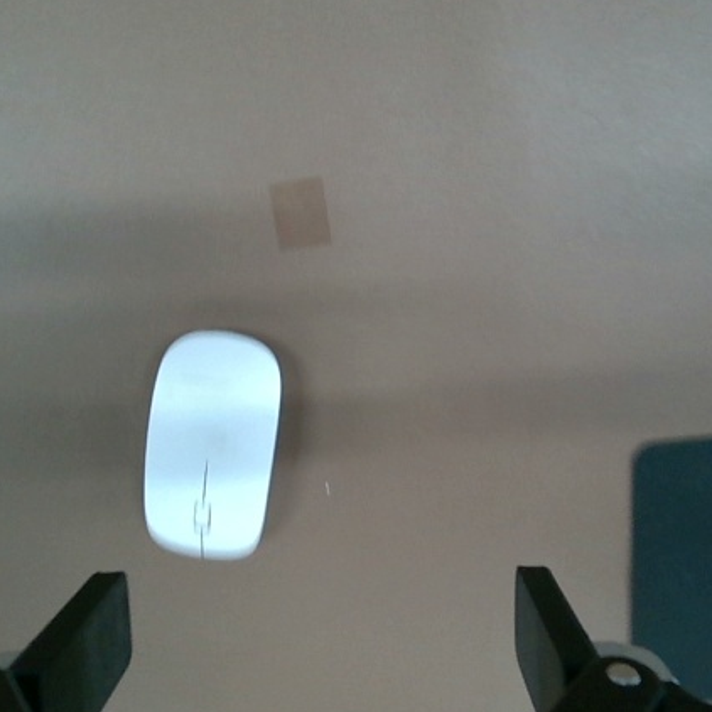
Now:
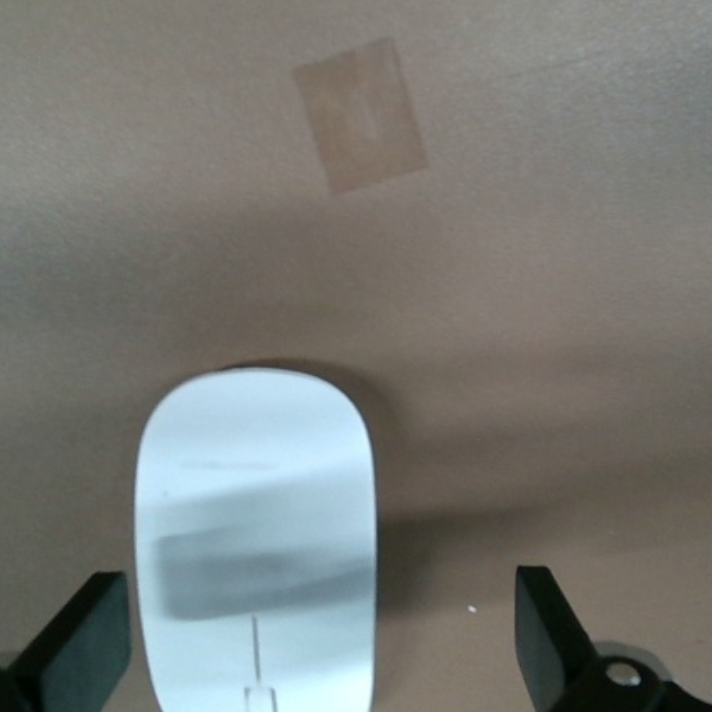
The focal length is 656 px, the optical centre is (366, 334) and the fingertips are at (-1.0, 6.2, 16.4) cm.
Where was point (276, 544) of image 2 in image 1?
[223, 430]
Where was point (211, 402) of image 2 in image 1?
[201, 348]
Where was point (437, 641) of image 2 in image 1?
[306, 508]
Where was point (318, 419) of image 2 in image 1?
[256, 369]
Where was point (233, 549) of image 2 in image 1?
[201, 427]
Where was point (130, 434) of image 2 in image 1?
[153, 357]
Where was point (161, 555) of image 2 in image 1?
[165, 423]
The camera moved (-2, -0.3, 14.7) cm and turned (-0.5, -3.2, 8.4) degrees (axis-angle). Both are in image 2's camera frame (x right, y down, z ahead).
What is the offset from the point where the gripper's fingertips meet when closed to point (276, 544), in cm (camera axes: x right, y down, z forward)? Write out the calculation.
Same point in image 1: (223, 430)
Lens distortion: small
Corrected for the turn = (223, 430) rotated by (0.5, 3.2, -8.4) degrees = (276, 440)
Shift in y = 440 − 544 = -104 px
Pixels from centre = 440 − 334 = 106 px
Depth = (focal length × move down − pixels from centre × move ahead) ÷ shift = (656 × (-0.3) − 106 × 14.7) ÷ (-104) = (-196.8 − 1558.2) ÷ (-104) = -1755 ÷ (-104) = 16.9 cm
Right of the camera = (x − centre x) × depth ÷ focal length = (276 − 366) × 16.9 ÷ 656 = -2.3 cm
Down from the camera = (y − centre y) × depth ÷ focal length = (544 − 334) × 16.9 ÷ 656 = 5.4 cm
Offset = (right, down, depth) − fingertips = (-2.3, 5.4, 16.9) − (-1.0, 6.2, 16.4) = (-1.3, -0.8, 0.5) cm
Between the fingers? maybe
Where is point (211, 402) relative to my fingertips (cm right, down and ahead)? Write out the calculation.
Same point in image 1: (201, 348)
Lens distortion: small
Corrected for the turn = (201, 348) rotated by (0.5, 3.2, -8.4) degrees = (243, 363)
Shift in y = 363 − 402 = -39 px
Pixels from centre = 363 − 334 = 29 px
Depth = (focal length × move down − pixels from centre × move ahead) ÷ shift = (656 × (-0.3) − 29 × 14.7) ÷ (-39) = (-196.8 − 426.3) ÷ (-39) = -623.1 ÷ (-39) = 16.0 cm
Right of the camera = (x − centre x) × depth ÷ focal length = (211 − 366) × 16.0 ÷ 656 = -3.8 cm
Down from the camera = (y − centre y) × depth ÷ focal length = (402 − 334) × 16.0 ÷ 656 = 1.7 cm
Offset = (right, down, depth) − fingertips = (-3.8, 1.7, 16.0) − (-1.0, 6.2, 16.4) = (-2.8, -4.5, -0.4) cm
Between the fingers? no
